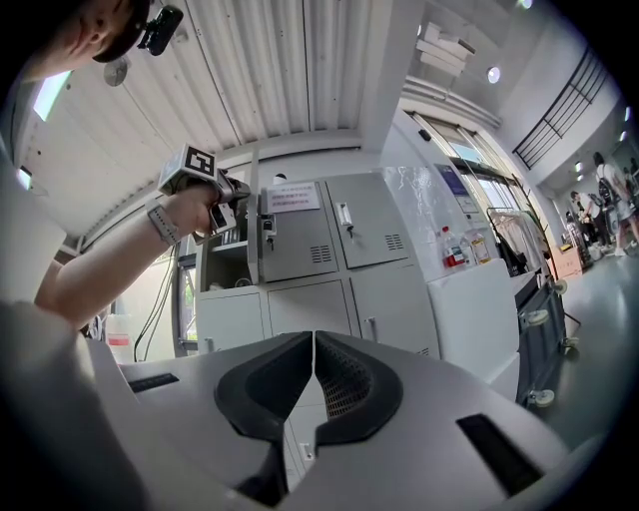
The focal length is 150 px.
Seen from the camera, point <338, 190> lies at a depth of 627 millimetres.
The distance between the lens and point <268, 242> is 521 millimetres.
Point <338, 190> and point <405, 137> are 1841 millimetres apart.
The estimated distance from point <268, 242> to point <272, 166> is 1176 millimetres.
